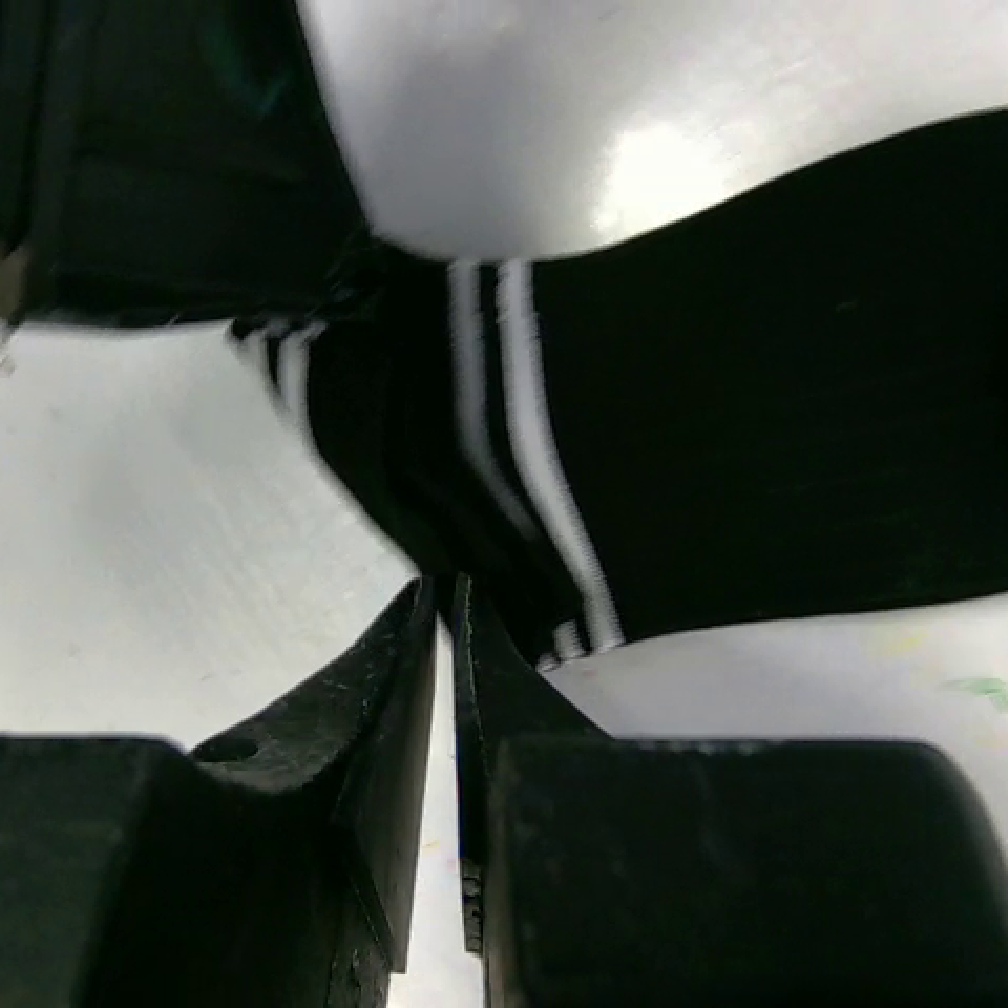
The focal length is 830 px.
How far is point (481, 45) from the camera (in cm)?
16.6
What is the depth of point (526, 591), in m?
0.167
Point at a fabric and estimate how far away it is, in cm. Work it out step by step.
Location: (836, 393)
Opposite edges: (683, 221), (773, 616)
Apparent size = √((773 − 683)² + (616 − 221)²) = 405 px
True size ≈ 7.6 cm
Distance = focal length × true size ÷ apparent size = 830 × 7.6 ÷ 405 = 15.6 cm
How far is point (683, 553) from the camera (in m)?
0.157
